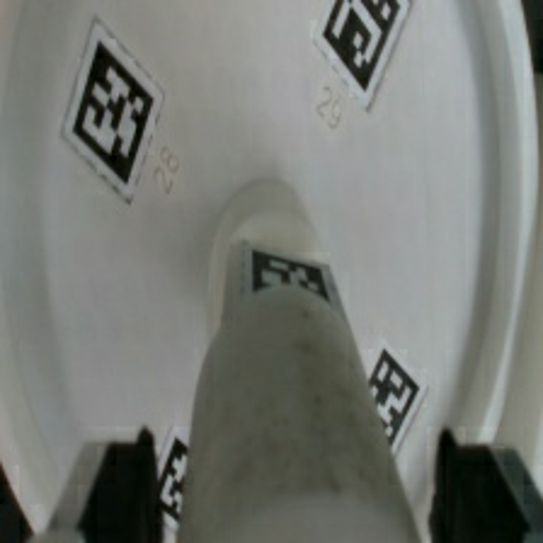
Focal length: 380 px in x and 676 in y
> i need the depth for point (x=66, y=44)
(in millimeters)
127
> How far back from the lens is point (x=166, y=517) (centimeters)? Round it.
16
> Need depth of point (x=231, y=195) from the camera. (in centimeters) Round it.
14
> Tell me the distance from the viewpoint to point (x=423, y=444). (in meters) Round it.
0.17
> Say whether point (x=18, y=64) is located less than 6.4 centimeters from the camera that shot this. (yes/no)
No
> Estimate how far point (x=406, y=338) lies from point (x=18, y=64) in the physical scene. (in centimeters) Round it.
15
